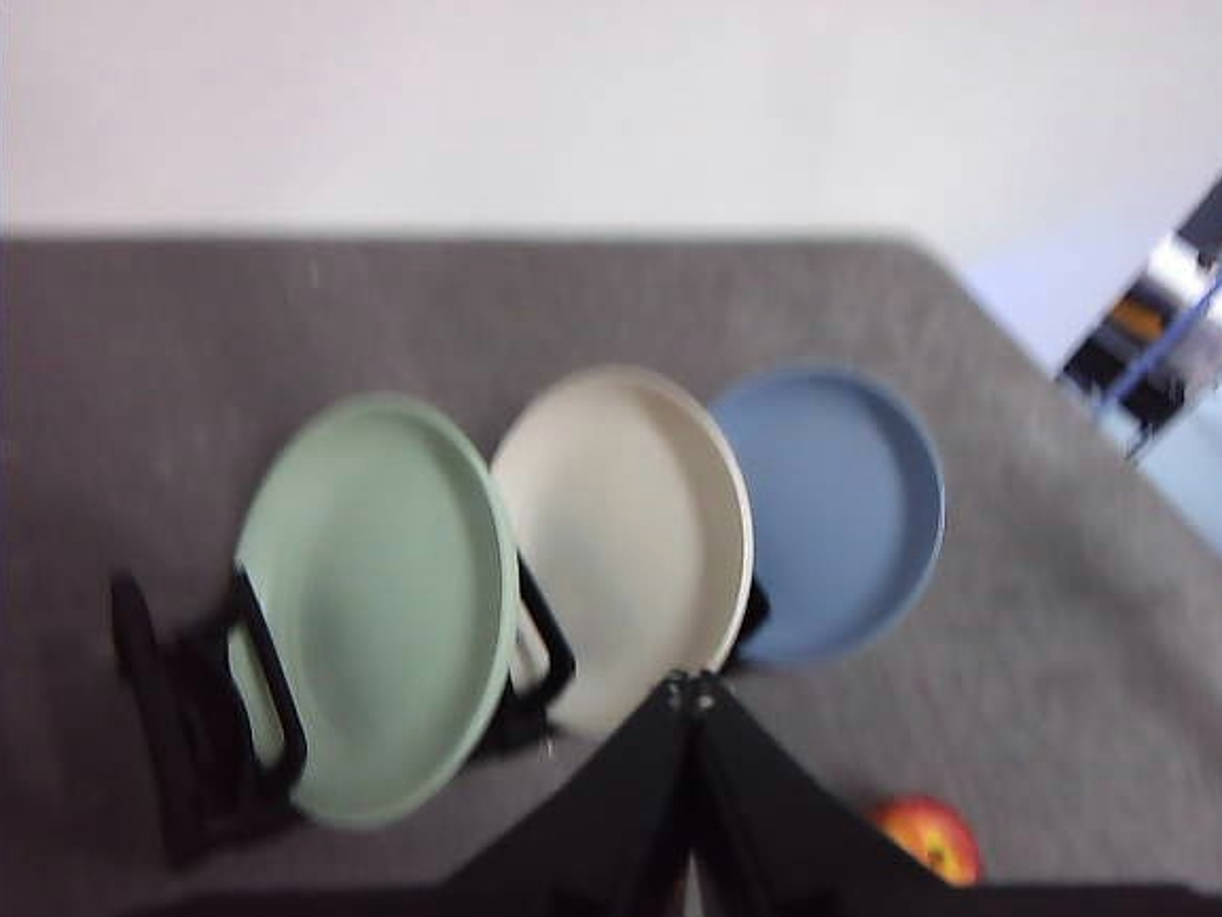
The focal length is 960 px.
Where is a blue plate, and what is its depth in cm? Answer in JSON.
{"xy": [833, 509], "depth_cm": 61.8}
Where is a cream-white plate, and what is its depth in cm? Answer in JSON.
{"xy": [627, 543], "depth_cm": 53.8}
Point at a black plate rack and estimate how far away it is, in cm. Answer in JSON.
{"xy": [187, 712], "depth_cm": 47.6}
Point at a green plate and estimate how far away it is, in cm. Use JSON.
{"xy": [378, 602], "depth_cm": 46.5}
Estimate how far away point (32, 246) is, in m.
0.647
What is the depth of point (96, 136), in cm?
62.2
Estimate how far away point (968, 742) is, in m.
0.681
